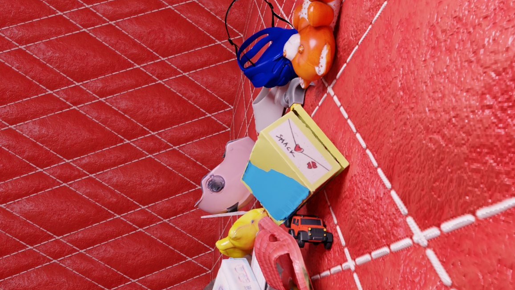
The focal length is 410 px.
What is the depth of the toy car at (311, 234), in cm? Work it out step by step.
Opposite edges: (289, 233), (332, 233)
Physical size ≈ 6.8 cm
Apparent size = 332 - 289 = 43 px
Depth = focal length × physical size / apparent size = 410 × 6.8 / 43 = 64.8 cm
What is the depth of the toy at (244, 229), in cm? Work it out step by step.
Opposite edges: (265, 210), (224, 255)
Physical size ≈ 16.8 cm
Apparent size = √((265 - 224)² + (255 - 210)²) = 61 px
Depth = focal length × physical size / apparent size = 410 × 16.8 / 61 = 112.9 cm
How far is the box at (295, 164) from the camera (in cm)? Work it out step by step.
Opposite edges: (252, 193), (324, 133)
Physical size ≈ 15.5 cm
Apparent size = √((324 - 252)² + (193 - 133)²) = 94 px
Depth = focal length × physical size / apparent size = 410 × 15.5 / 94 = 67.6 cm
